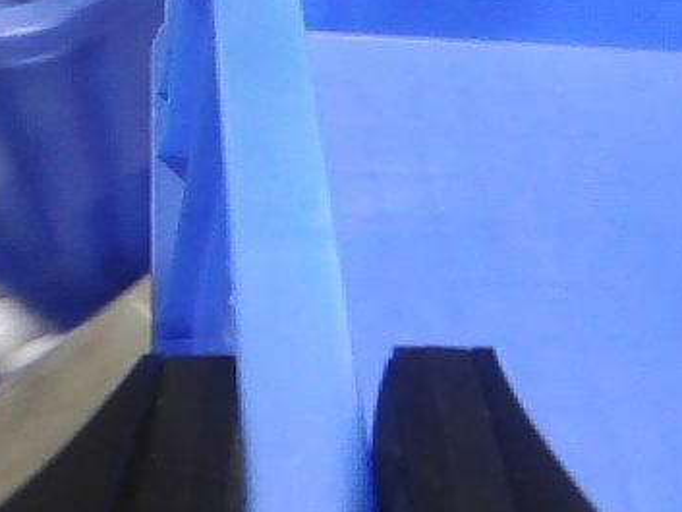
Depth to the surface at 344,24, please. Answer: approx. 35.2 centimeters
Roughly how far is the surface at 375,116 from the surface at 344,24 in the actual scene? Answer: approx. 3.7 centimeters
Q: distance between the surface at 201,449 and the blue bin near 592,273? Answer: approx. 25.5 centimeters
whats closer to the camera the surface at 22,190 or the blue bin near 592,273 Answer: the blue bin near 592,273
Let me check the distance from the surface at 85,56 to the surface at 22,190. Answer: approx. 8.7 centimeters
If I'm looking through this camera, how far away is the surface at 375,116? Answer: approx. 36.1 centimeters
